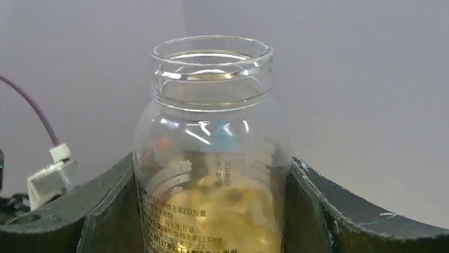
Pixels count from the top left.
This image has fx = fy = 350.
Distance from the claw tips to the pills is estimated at 5.3 centimetres.
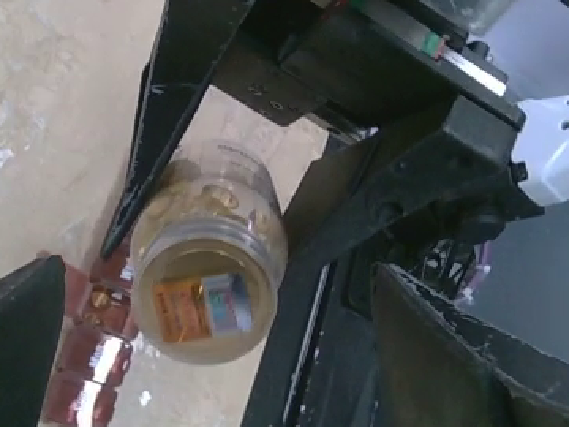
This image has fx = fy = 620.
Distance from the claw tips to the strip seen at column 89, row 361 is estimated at 24.5 centimetres.
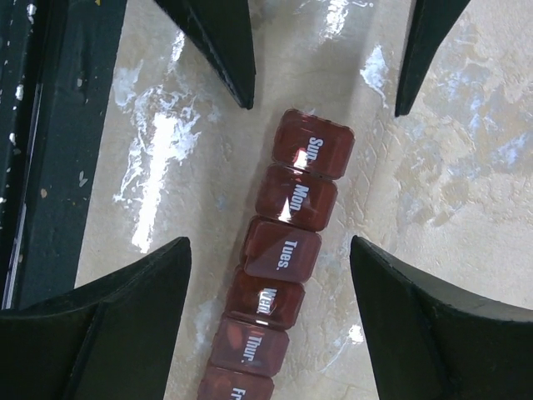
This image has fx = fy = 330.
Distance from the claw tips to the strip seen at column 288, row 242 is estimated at 2.0 centimetres.
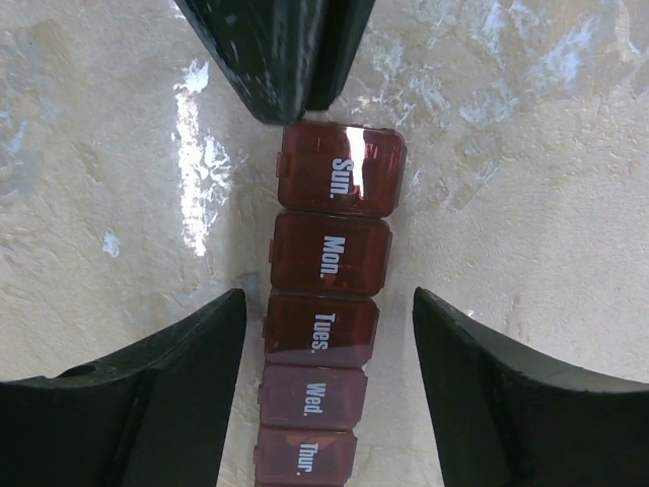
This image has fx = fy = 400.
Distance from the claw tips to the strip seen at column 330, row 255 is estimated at 2.2 centimetres.
